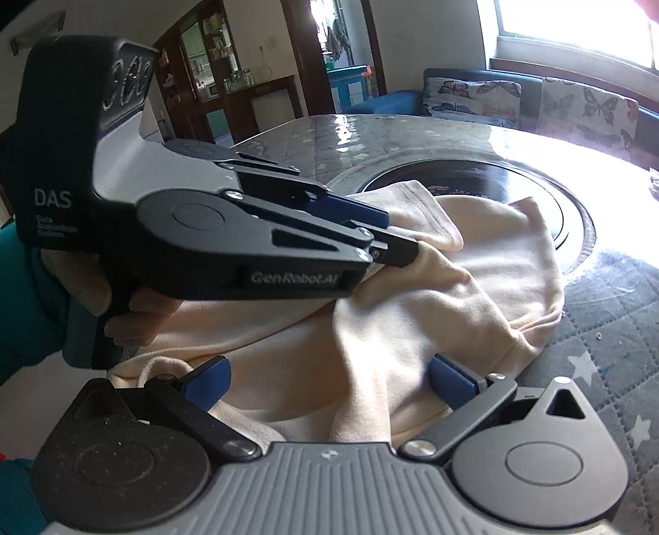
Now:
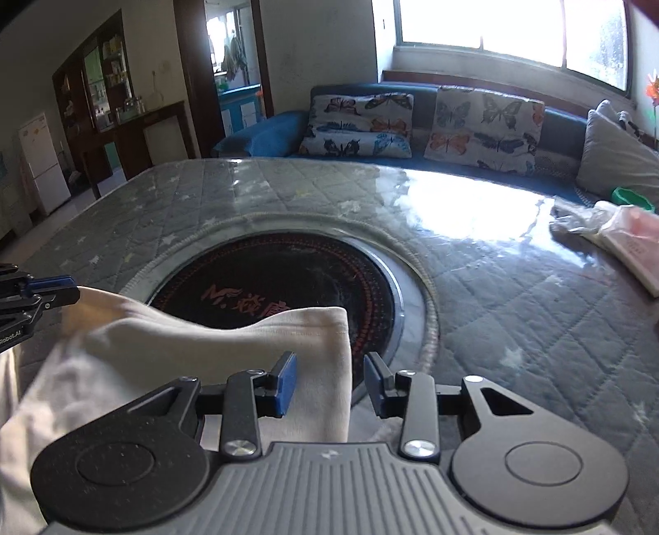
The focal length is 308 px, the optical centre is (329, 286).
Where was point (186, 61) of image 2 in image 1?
[295, 38]
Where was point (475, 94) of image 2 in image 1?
[577, 88]
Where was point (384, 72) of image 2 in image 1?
[491, 60]
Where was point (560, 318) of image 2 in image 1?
out of view
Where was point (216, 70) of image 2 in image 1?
[323, 49]
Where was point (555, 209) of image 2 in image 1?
[651, 178]
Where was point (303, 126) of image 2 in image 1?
[418, 105]
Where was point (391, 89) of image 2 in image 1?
[499, 76]
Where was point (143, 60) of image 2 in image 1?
[249, 35]
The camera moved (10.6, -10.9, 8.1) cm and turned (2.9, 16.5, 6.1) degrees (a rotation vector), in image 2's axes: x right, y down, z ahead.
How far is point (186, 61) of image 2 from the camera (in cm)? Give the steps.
Same point in image 1: (295, 38)
Lens distortion: too large to triangulate
Depth by eye ≈ 185.4 cm
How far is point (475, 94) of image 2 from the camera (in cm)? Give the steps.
Same point in image 1: (577, 88)
Lens distortion: too large to triangulate
Depth by eye ≈ 124.2 cm
